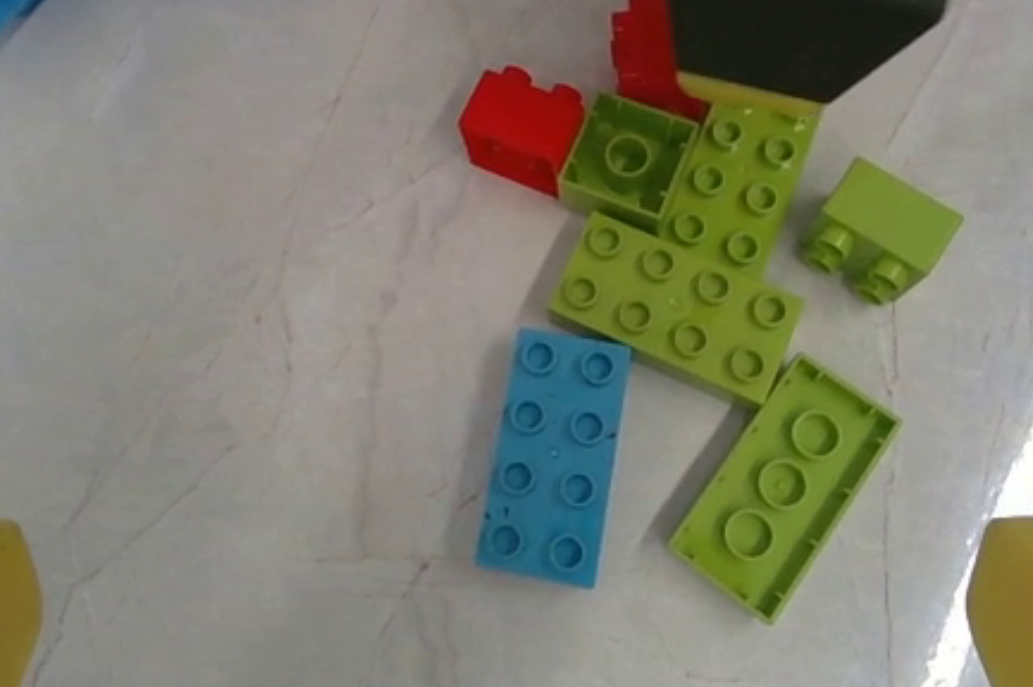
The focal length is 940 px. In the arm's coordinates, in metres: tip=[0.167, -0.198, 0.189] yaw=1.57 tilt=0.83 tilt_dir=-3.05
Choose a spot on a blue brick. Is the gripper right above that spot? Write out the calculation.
Blue brick: pixel (557, 459)
Where the gripper would land: (564, 575)
Error right in the picture ≈ 0.000 m
Error up in the picture ≈ 0.029 m
Picture right, in the arm's axes = (cos(yaw), sin(yaw)) = (cos(1.57), sin(1.57)) = (0.001, 1.000)
Picture up, in the arm's axes = (-sin(yaw), cos(yaw)) = (-1.000, 0.001)
Move = error right × picture right + error up × picture up = 0.000 × (0.001, 1.000) + 0.029 × (-1.000, 0.001) = (-0.029, 0.000) m
Target = tip + move = (0.167, -0.198) + (-0.029, 0.000) = (0.138, -0.198) m
Distance to move = √((-0.029)² + 0.000²) = 0.029 m
Lined up (within 0.02 m)? 0.029 ≥ 0.02, so no
